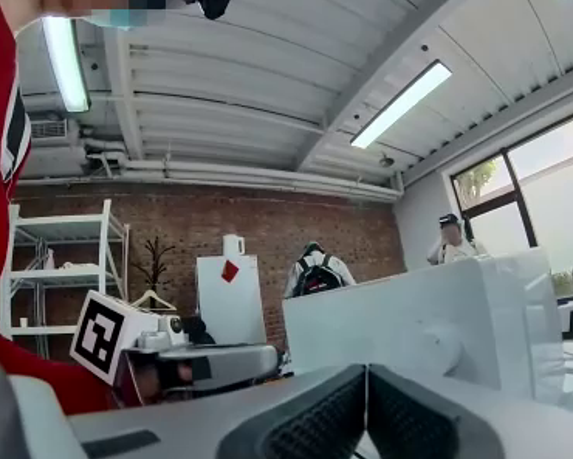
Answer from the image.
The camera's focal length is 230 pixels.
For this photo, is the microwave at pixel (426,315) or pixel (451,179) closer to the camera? The microwave at pixel (426,315), I think.
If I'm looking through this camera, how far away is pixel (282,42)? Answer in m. It's about 1.566 m away.
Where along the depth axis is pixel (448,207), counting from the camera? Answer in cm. The depth is 254.5 cm.
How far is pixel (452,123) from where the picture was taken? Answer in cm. It's roughly 216.7 cm from the lens.
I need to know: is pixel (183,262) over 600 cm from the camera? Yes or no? no
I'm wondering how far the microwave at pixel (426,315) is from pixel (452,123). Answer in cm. I get 300.0 cm.
